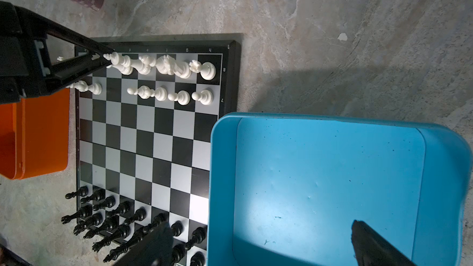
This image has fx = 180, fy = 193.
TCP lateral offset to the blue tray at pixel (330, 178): right 7.3 centimeters
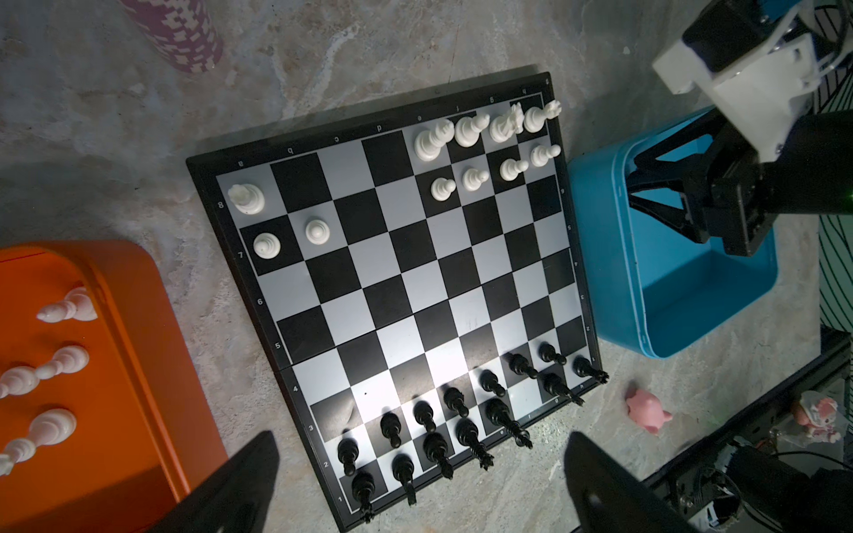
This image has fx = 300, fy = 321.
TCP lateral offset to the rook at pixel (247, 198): left 9.7 centimeters
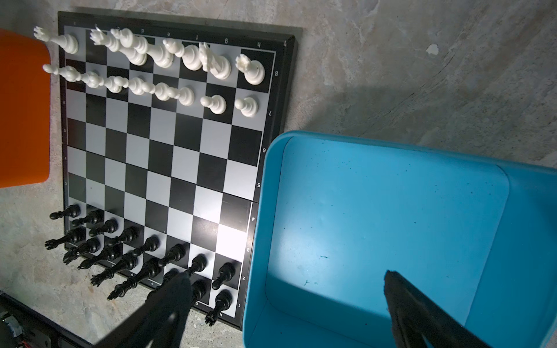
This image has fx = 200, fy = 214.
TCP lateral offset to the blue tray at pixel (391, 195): right 9.4 centimeters
